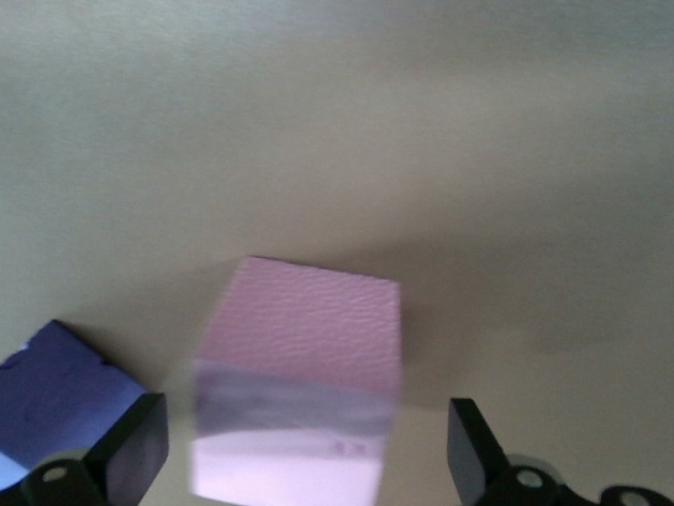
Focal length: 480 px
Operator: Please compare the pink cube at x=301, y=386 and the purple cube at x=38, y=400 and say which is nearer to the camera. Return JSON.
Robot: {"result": "pink cube"}
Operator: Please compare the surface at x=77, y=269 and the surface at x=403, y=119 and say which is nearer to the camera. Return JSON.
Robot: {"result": "surface at x=403, y=119"}
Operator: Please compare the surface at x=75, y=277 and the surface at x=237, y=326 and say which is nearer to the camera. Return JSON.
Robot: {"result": "surface at x=237, y=326"}
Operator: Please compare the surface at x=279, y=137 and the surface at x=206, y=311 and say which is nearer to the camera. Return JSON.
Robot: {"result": "surface at x=279, y=137"}
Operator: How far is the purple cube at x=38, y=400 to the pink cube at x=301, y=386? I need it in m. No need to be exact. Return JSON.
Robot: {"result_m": 0.13}
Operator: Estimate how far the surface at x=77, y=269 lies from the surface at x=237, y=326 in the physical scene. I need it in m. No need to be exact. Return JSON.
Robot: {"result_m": 0.10}
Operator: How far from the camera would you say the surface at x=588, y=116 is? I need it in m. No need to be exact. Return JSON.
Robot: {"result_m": 0.15}
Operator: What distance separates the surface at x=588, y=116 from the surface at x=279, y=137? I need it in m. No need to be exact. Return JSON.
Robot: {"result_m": 0.10}
